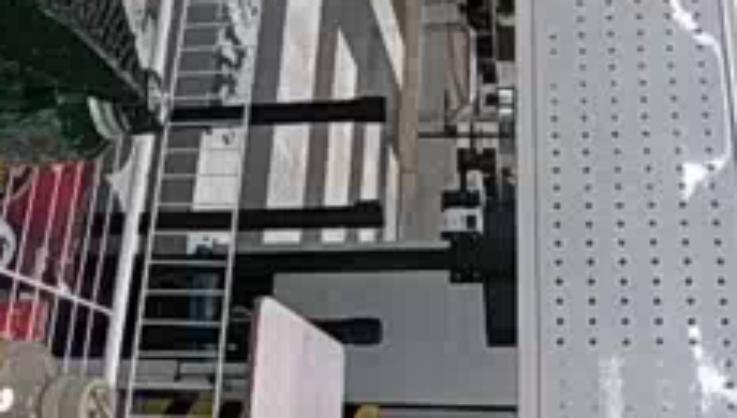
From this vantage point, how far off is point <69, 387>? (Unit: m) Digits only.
0.339
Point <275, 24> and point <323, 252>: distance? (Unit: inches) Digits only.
92.4
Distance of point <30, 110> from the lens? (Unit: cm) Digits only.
38.5
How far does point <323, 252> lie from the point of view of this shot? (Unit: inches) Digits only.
62.6
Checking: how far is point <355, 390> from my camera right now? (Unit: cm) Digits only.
224.3
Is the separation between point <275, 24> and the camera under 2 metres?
No
